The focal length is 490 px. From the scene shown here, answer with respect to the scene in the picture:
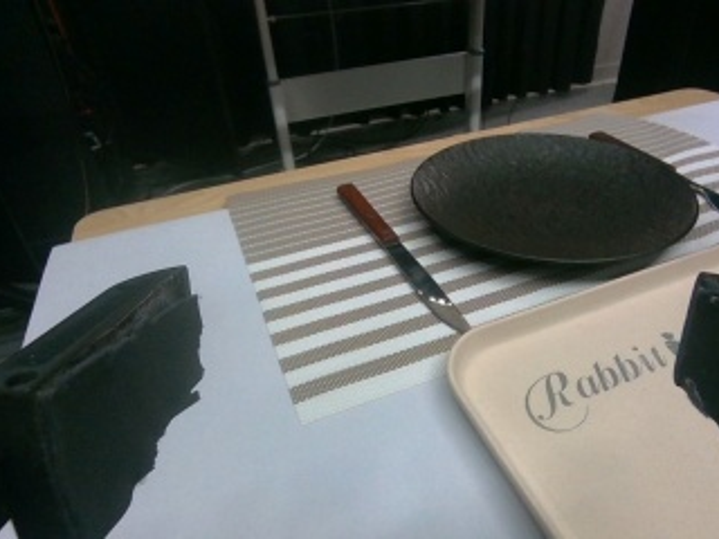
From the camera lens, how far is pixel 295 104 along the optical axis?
1754 mm

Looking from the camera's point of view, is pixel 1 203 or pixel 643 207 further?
pixel 1 203

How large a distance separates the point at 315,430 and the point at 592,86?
2927 millimetres

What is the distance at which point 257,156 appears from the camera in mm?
2130

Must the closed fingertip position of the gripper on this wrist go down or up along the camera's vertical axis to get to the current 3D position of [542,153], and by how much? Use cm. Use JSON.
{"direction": "up", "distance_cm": 11.1}

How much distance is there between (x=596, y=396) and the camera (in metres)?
0.229

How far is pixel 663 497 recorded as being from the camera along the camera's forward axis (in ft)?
0.616

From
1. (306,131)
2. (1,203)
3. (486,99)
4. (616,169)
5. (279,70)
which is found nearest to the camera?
(616,169)

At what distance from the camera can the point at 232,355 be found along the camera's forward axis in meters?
0.280

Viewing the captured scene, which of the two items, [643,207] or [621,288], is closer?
[621,288]

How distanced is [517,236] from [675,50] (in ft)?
4.242

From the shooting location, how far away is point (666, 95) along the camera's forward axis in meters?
0.635

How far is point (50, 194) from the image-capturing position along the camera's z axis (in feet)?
4.329

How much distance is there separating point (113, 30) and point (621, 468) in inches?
75.04

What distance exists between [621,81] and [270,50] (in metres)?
1.099

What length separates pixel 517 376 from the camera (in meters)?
0.244

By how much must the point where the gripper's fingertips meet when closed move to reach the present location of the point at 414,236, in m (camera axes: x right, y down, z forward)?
(0.024, -0.031, 0.250)

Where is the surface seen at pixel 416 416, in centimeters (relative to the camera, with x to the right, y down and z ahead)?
(2.8, 7.1, 23.5)

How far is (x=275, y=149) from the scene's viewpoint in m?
2.180

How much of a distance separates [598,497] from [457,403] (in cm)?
7.3

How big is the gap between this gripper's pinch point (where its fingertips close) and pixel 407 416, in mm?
140

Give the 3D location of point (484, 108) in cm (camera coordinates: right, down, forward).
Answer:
(63.0, -80.8, 240.9)

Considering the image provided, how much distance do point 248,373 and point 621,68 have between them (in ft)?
5.273

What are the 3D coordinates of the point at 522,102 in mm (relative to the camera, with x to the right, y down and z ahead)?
(842, -863, 2453)

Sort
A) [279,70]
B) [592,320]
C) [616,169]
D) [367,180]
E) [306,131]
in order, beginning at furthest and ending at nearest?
[306,131]
[279,70]
[367,180]
[616,169]
[592,320]

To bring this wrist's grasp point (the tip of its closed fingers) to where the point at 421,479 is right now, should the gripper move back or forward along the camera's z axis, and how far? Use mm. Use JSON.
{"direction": "forward", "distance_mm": 97}
